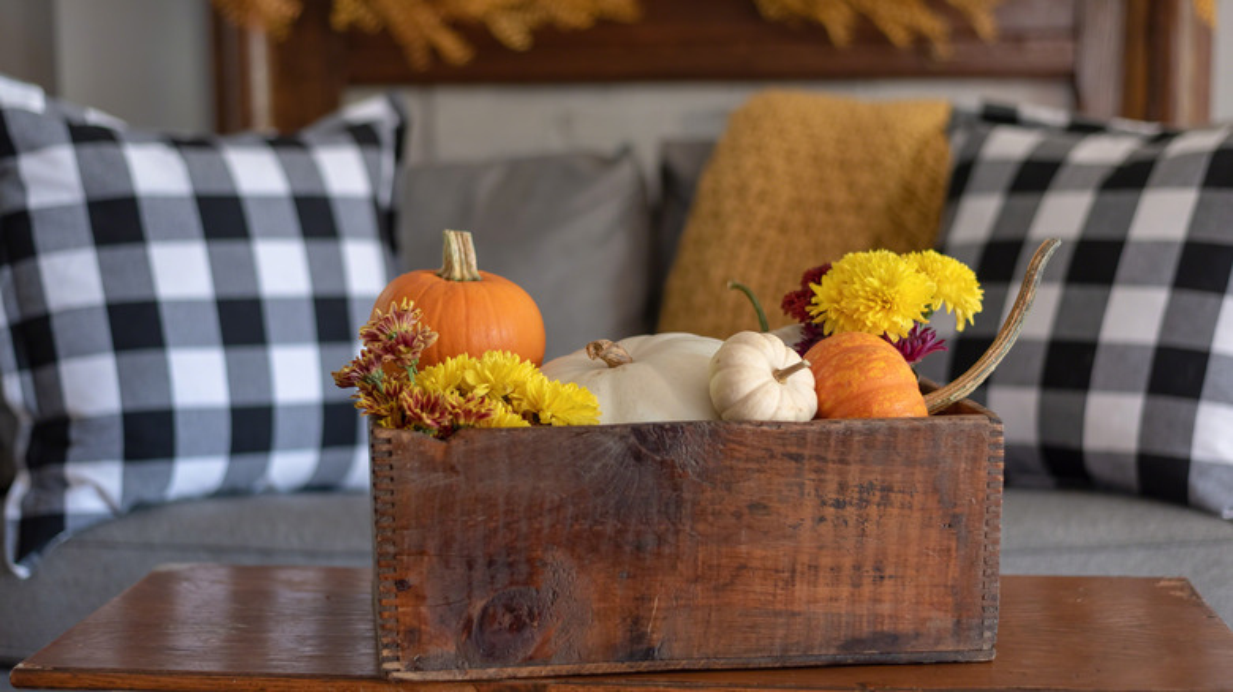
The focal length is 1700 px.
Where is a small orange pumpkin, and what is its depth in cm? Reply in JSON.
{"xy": [468, 307], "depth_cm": 114.4}
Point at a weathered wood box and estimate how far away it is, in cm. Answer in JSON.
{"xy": [685, 545], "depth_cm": 106.6}
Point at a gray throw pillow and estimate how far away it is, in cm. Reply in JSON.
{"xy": [544, 236], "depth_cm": 186.8}
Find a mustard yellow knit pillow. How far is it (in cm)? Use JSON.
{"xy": [803, 201], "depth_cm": 185.2}
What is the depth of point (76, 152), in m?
1.649
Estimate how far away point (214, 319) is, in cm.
166.9
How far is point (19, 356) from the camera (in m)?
1.629
